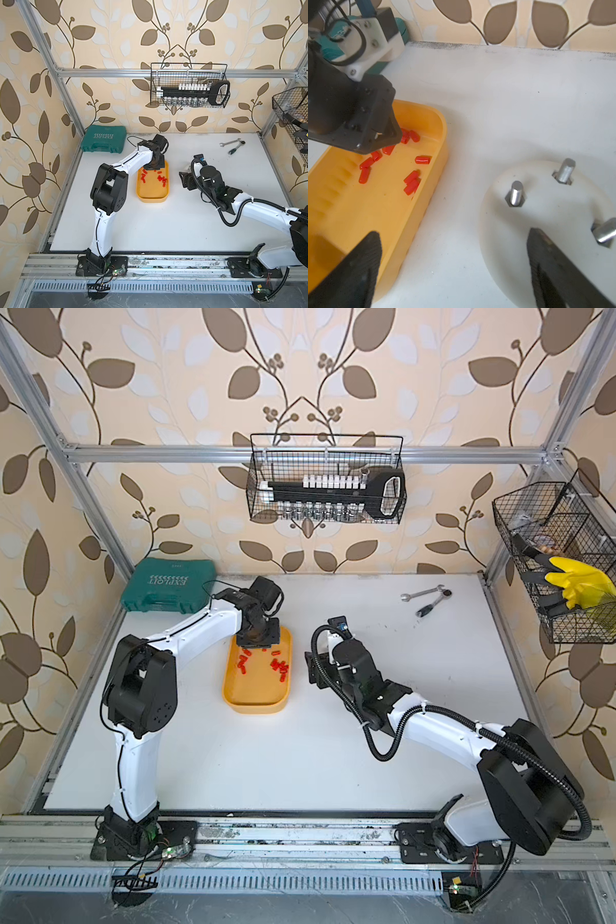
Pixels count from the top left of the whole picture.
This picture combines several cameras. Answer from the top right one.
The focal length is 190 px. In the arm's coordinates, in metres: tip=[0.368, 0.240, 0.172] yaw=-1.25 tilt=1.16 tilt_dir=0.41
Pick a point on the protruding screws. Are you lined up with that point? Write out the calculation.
Protruding screws: pixel (516, 192)
Spot straight below the gripper: (480, 277)
Gap right in the image ≈ 0.039 m
Gap up in the image ≈ 0.035 m
Image right, in the arm's axes = (cos(yaw), sin(yaw)) = (cos(-1.25), sin(-1.25)) = (0.315, -0.949)
Image up, in the arm's axes = (-sin(yaw), cos(yaw)) = (0.949, 0.315)
Move = gap right × image right + gap up × image up = 0.039 × (0.315, -0.949) + 0.035 × (0.949, 0.315) = (0.045, -0.026) m
New position = tip + move = (0.368, 0.240) + (0.045, -0.026) = (0.413, 0.214) m
Distance to move = √(0.045² + (-0.026)²) = 0.052 m
Lined up (within 0.02 m)? 0.052 ≥ 0.02, so no
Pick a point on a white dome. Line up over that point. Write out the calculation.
White dome: pixel (556, 202)
Spot straight below the gripper: (480, 277)
Gap right in the image ≈ 0.066 m
Gap up in the image ≈ 0.030 m
Image right, in the arm's axes = (cos(yaw), sin(yaw)) = (cos(-1.25), sin(-1.25)) = (0.315, -0.949)
Image up, in the arm's axes = (-sin(yaw), cos(yaw)) = (0.949, 0.315)
Move = gap right × image right + gap up × image up = 0.066 × (0.315, -0.949) + 0.030 × (0.949, 0.315) = (0.049, -0.053) m
New position = tip + move = (0.368, 0.240) + (0.049, -0.053) = (0.417, 0.187) m
Distance to move = √(0.049² + (-0.053)²) = 0.072 m
Lined up before moving (within 0.02 m)? 0.072 ≥ 0.02, so no
